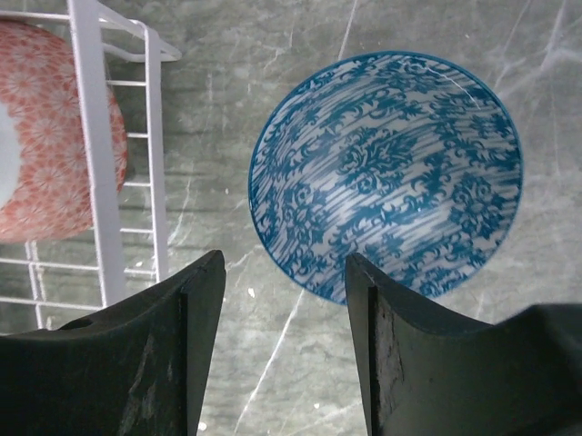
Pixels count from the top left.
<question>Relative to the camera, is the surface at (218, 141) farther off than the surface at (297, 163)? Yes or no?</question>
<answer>yes</answer>
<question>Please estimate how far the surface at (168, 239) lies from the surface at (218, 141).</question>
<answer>3.1 in</answer>
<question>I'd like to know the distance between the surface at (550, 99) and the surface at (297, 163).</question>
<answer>6.4 in</answer>
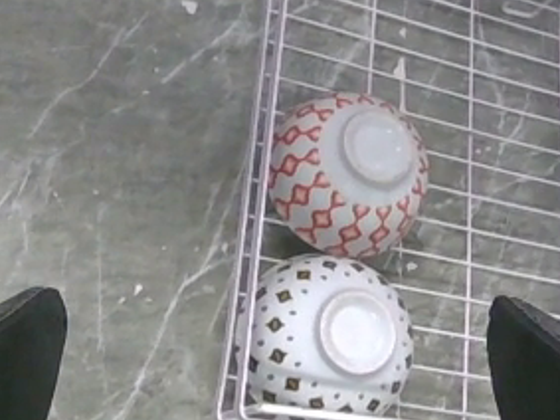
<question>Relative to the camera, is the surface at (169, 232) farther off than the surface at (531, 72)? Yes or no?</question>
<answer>no</answer>
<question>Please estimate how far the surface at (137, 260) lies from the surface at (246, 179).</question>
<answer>3.8 in</answer>
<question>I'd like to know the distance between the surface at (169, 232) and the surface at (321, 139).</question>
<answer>5.0 in</answer>
